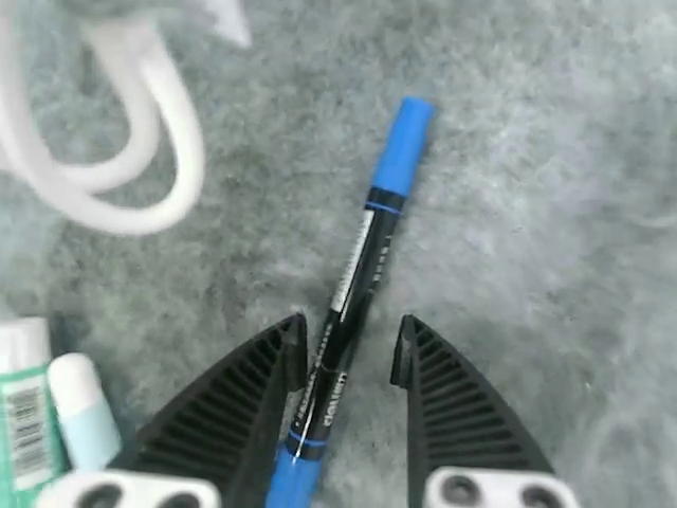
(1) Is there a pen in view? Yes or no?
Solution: Yes
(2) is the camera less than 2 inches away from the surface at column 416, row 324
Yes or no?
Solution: No
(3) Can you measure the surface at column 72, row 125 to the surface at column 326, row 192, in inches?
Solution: 2.9
